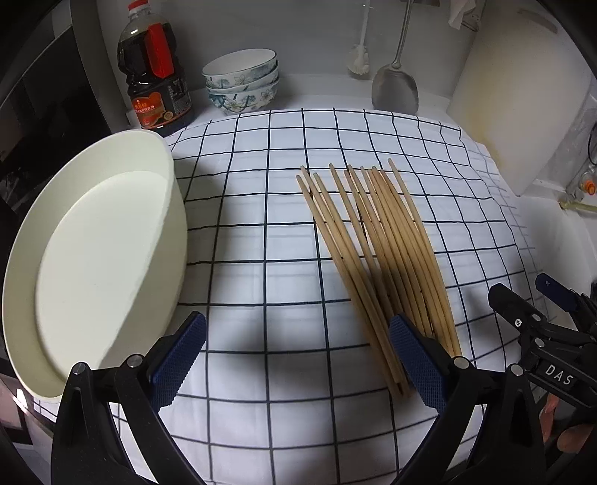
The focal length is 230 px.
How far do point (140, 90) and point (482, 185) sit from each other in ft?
1.766

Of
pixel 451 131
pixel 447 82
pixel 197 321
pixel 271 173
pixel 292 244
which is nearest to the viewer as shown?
pixel 197 321

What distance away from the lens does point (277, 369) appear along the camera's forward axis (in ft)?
0.503

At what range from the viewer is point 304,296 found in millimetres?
183

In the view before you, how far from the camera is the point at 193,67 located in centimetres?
28.4

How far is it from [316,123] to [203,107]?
0.234 meters

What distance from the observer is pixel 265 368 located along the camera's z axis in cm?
15.3

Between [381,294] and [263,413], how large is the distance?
0.134m

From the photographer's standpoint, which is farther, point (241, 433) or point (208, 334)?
point (208, 334)

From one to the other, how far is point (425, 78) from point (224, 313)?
55.7 cm

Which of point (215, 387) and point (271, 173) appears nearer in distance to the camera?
point (215, 387)

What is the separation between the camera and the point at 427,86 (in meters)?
0.345

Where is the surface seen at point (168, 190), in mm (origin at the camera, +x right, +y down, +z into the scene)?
(-86, -40, 131)

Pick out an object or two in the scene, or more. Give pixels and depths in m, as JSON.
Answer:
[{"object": "single checked cloth", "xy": [261, 231], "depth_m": 0.212}]

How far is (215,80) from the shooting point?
235 mm

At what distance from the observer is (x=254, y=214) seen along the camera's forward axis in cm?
22.1

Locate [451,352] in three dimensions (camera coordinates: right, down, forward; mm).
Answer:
(133, 90, 152)

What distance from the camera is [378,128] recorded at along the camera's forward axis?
290mm
